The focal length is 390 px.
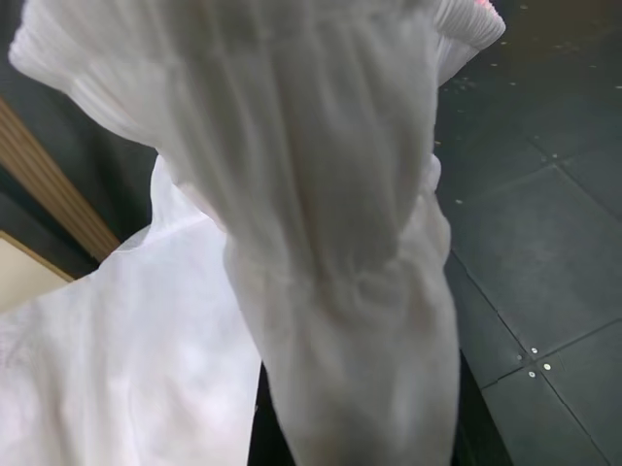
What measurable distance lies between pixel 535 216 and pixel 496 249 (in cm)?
15.2

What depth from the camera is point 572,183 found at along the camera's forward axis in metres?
1.017

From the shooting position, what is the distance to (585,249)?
91.3 centimetres

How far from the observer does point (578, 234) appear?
93.6 cm

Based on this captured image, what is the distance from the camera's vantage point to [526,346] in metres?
0.799

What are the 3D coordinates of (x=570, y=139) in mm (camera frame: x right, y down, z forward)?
(777, -277, 1102)

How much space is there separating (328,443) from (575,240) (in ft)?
3.575

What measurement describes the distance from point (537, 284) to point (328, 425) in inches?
38.38

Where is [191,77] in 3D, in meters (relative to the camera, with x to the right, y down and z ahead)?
(-0.030, -0.042, 0.102)

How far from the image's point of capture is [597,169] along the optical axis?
1033 mm

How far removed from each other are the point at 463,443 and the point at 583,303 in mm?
993

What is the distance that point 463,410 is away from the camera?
0.061 meters

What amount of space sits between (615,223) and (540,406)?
1.708 feet

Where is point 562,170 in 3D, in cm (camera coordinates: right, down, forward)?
(71.0, -17.6, 104.2)

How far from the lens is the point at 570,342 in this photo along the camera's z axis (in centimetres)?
80.5

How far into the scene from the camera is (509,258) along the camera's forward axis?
916mm

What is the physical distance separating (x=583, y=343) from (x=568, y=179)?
0.457 m

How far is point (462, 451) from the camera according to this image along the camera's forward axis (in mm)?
61
